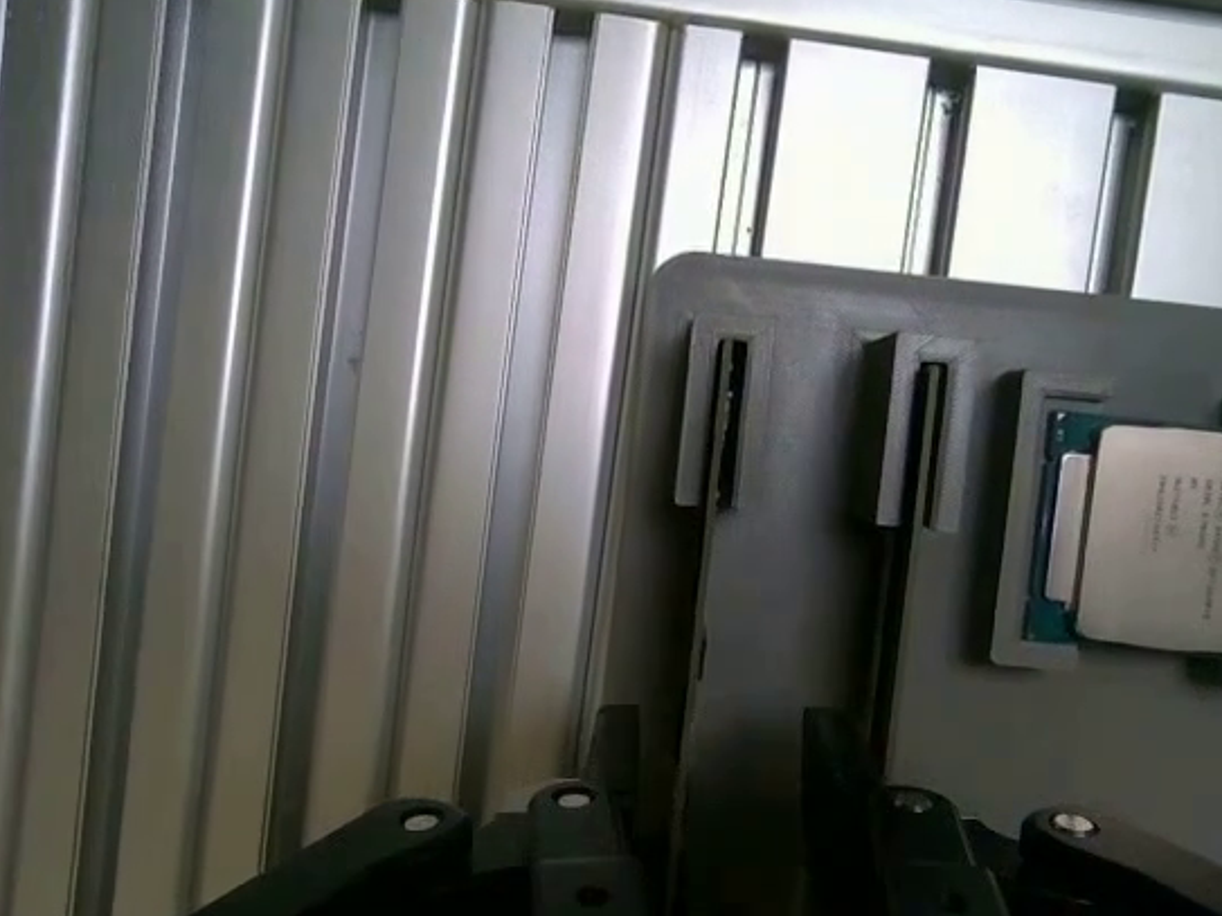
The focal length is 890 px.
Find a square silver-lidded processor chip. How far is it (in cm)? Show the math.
Pixel: (1184, 521)
Edge pixels: (1169, 648), (1196, 431)
Apparent size = √((1196 − 1169)² + (648 − 431)²) = 219 px
Real size ≈ 4.2 cm
Depth = focal length × real size / apparent size = 890 × 4.2 / 219 = 17.1 cm
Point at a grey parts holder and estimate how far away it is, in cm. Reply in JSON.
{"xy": [829, 453], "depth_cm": 18.1}
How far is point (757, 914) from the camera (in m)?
0.184
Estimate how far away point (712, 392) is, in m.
0.168
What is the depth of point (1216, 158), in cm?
18.6
